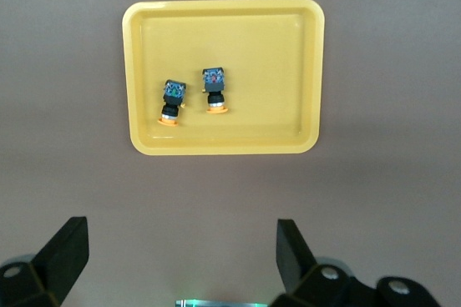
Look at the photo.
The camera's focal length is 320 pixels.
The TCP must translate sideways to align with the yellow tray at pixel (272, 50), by 0.128m right.
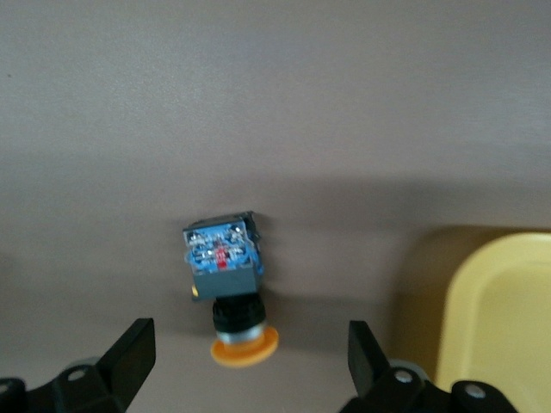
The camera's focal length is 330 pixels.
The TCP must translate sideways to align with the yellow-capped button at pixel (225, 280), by 0.016m left.
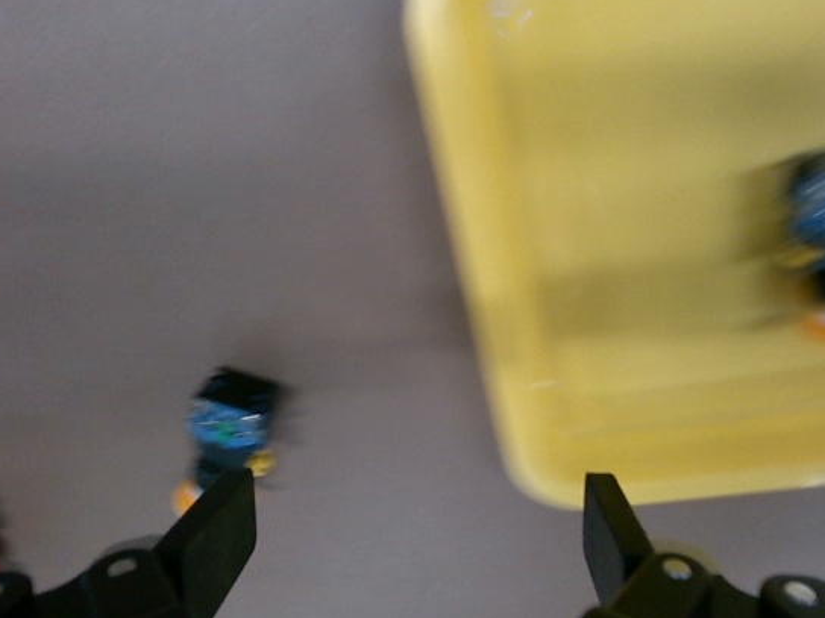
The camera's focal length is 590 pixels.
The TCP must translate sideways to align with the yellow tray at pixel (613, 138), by 0.072m right.
